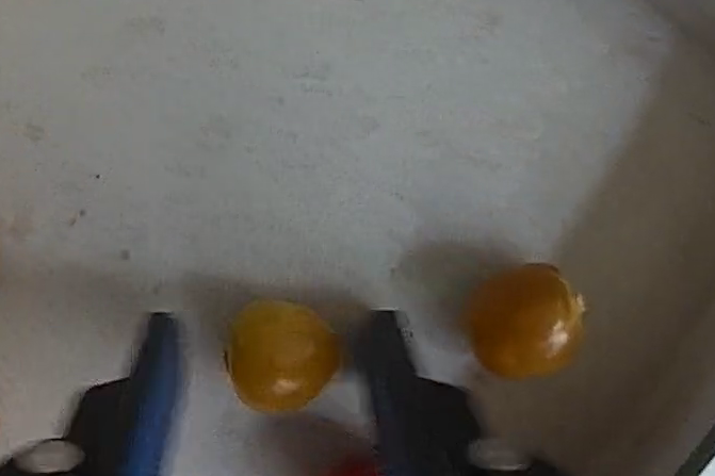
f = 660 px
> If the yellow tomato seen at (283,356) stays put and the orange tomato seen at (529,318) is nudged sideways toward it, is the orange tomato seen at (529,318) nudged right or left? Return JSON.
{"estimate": "left"}
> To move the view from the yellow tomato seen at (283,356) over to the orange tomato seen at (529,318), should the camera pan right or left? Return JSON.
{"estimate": "right"}
